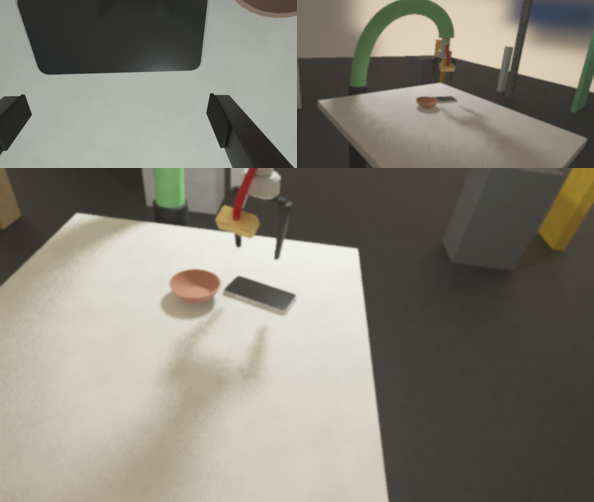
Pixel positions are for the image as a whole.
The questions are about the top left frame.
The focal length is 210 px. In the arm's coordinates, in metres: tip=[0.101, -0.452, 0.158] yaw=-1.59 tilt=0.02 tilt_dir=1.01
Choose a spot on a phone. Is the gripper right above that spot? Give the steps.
Phone: pixel (115, 35)
Where the gripper would land: (131, 37)
Gap right in the image ≈ -0.013 m
Gap up in the image ≈ 0.002 m
Image right, in the arm's axes = (cos(yaw), sin(yaw)) = (cos(-1.59), sin(-1.59)) = (-0.019, -1.000)
Image up, in the arm's axes = (-sin(yaw), cos(yaw)) = (1.000, -0.019)
Move = gap right × image right + gap up × image up = -0.013 × (-0.019, -1.000) + 0.002 × (1.000, -0.019) = (0.002, 0.013) m
Goal = tip + move = (0.101, -0.452) + (0.002, 0.013) = (0.103, -0.439) m
Length of the move = √(0.002² + 0.013²) = 0.013 m
Lined up (within 0.02 m)? 0.013 < 0.02, so yes
